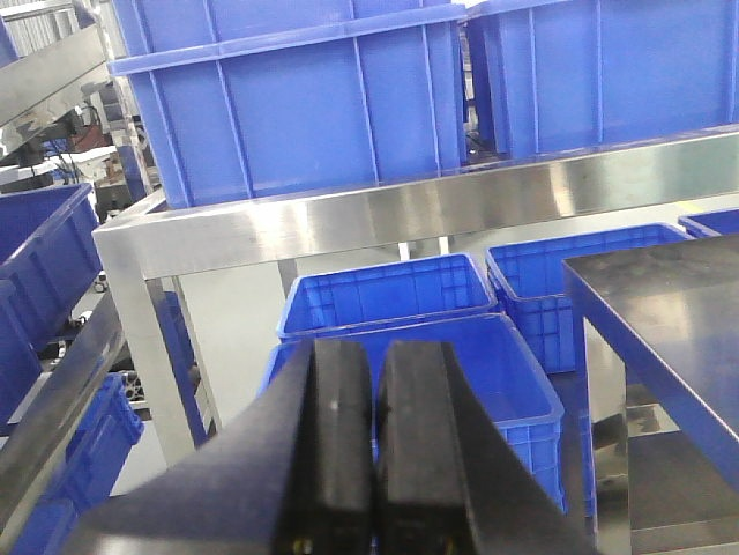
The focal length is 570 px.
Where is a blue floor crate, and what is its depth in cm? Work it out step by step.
Pixel: (388, 295)
Endpoints: (283, 311), (484, 281)
Apparent size = sqrt((484 - 283)**2 + (311 - 281)**2) = 203 px
Physical size ~ 43.3 cm
Distance from the camera = focal length * physical size / apparent size = 570 * 43.3 / 203 = 121.6 cm
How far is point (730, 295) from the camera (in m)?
0.461
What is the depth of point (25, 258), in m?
0.960
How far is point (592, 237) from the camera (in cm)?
130.9
